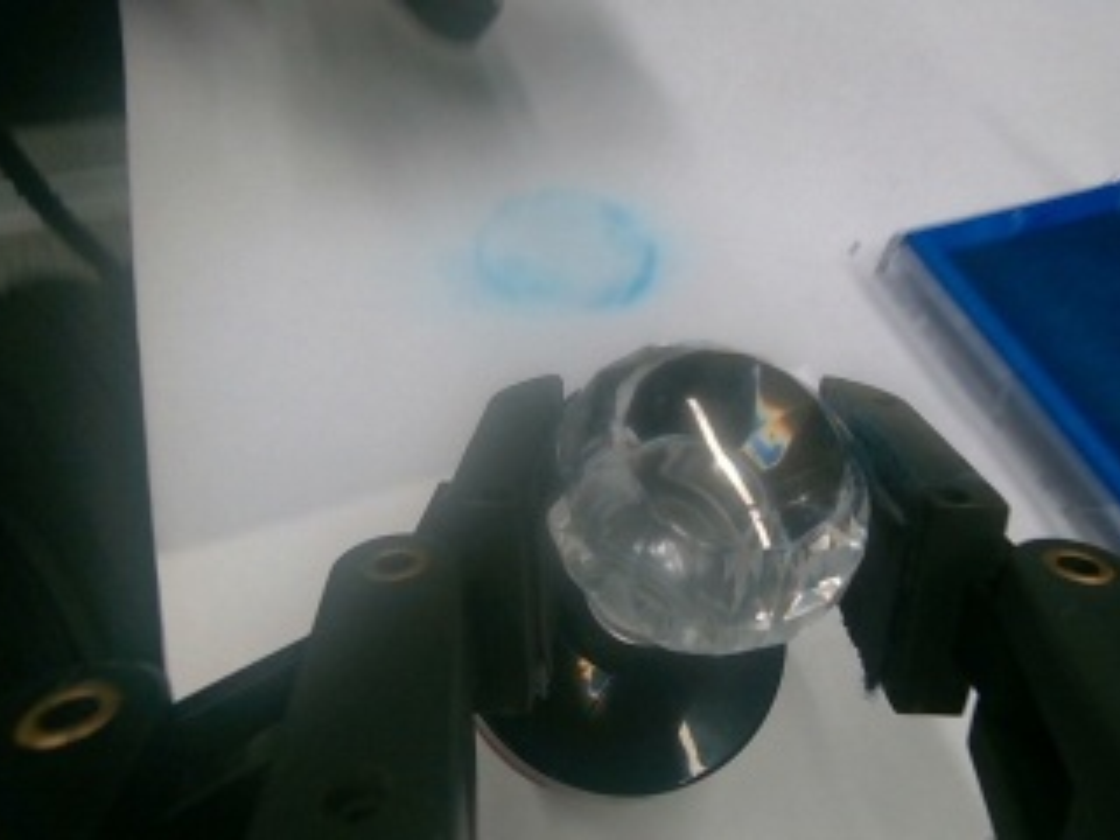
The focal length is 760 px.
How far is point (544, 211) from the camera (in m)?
0.215
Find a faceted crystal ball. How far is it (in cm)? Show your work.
Location: (708, 512)
Edge pixels: (561, 500), (866, 500)
Size in pixels = 866 − 561 = 305 px
Real size ≈ 3.4 cm
Depth = focal length × real size / size in pixels = 760 × 3.4 / 305 = 8.5 cm
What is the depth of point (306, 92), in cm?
23.5
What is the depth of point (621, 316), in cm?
19.6
